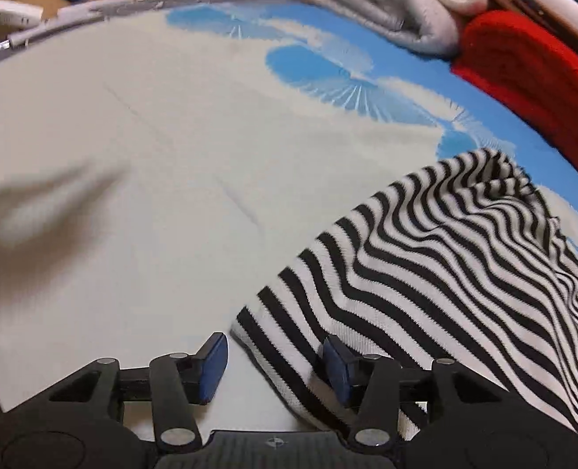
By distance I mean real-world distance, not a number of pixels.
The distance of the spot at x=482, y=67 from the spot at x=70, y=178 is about 88.0 cm.
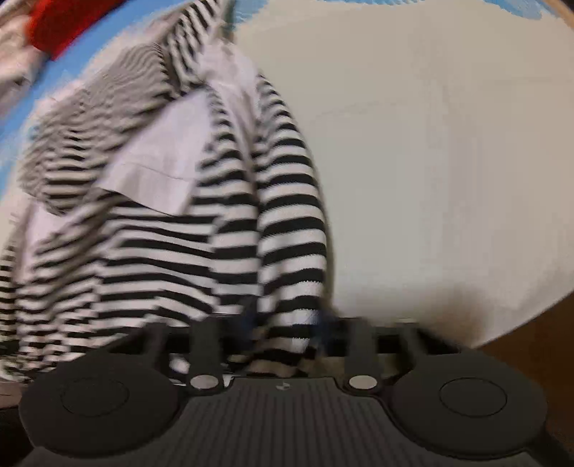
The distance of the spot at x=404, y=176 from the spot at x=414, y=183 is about 1.0 cm.
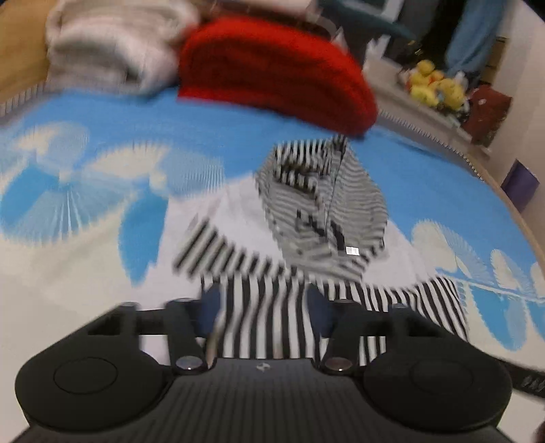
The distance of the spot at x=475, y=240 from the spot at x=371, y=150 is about 39.4 cm.
